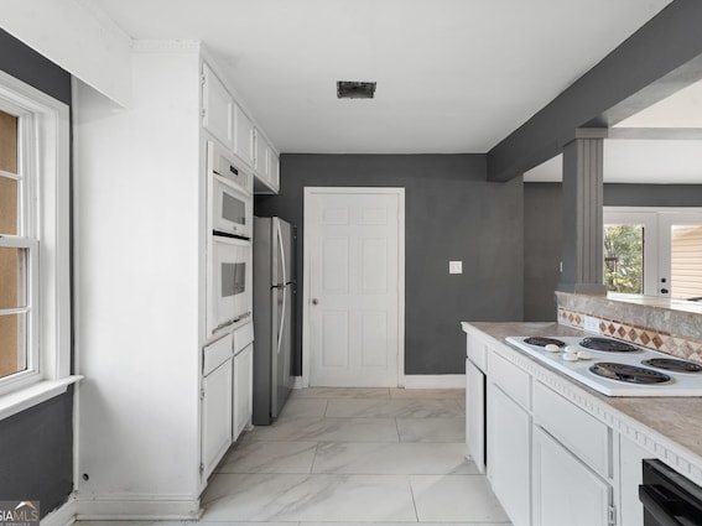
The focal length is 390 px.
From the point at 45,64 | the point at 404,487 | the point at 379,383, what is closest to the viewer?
the point at 45,64

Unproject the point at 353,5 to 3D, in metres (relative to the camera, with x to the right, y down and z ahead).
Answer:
(0.01, -1.09, 1.67)

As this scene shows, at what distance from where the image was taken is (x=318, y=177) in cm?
399

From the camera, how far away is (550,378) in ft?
4.57

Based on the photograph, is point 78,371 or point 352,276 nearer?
point 78,371

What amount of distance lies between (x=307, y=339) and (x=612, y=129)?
9.94ft

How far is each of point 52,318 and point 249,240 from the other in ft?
4.11

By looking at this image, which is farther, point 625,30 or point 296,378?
point 296,378

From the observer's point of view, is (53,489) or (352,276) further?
(352,276)

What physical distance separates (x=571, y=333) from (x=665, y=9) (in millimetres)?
1547

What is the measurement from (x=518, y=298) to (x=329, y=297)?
6.29 feet

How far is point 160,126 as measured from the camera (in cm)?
197

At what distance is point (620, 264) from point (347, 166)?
3778mm

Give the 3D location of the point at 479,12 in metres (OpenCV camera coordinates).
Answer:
(0.56, -1.09, 1.70)

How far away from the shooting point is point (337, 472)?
240 cm

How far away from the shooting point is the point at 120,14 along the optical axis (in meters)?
1.74

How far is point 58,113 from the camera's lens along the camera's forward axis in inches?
73.6

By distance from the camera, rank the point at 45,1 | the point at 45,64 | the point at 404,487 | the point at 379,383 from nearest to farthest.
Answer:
1. the point at 45,1
2. the point at 45,64
3. the point at 404,487
4. the point at 379,383

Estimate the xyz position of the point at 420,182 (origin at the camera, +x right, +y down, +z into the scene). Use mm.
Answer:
(705, -817, 3984)

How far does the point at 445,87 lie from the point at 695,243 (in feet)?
15.5

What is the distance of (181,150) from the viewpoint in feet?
6.44

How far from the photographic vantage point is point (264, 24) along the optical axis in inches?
71.1

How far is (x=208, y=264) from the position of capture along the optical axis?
2077 mm
